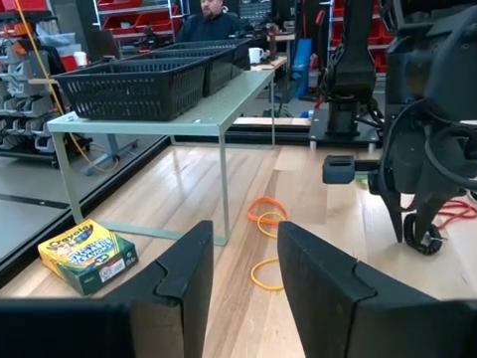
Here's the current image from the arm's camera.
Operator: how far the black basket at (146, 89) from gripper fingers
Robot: Roughly 0.265 m.
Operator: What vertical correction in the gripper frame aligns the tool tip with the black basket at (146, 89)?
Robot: Up: 0.031 m.
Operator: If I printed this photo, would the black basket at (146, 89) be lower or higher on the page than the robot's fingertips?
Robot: Higher.
